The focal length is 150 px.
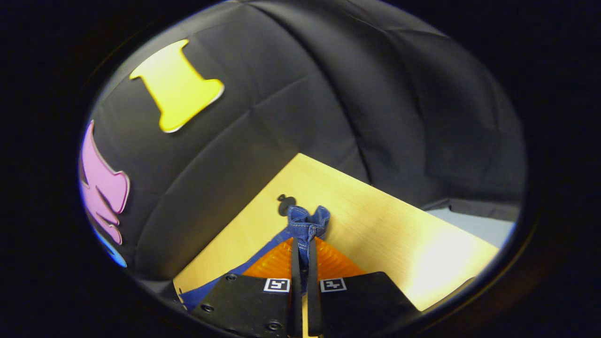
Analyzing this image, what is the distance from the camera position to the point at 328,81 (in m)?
0.43

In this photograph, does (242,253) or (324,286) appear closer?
(324,286)

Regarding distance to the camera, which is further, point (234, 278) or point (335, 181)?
point (335, 181)

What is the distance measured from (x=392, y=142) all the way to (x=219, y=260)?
2.342 feet

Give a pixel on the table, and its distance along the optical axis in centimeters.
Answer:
[375,220], 18.7 centimeters

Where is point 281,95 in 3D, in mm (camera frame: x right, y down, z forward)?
(-56, -242, 363)

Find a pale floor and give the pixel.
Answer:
(474, 225)

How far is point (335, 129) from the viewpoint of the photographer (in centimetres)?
53.1

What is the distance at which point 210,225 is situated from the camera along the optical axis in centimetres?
36.9

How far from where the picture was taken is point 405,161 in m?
0.49

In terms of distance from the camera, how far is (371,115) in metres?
0.46

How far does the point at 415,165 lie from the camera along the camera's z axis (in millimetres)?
466

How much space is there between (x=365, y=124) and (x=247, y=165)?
441mm

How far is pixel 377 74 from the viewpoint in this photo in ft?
1.11

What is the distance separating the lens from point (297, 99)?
0.40 metres

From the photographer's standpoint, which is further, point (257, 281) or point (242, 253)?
point (242, 253)

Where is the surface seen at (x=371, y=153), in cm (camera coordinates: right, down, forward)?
(29.5, -9.2, 57.7)

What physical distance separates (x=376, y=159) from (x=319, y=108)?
1.120ft

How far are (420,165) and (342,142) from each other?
1.113 feet
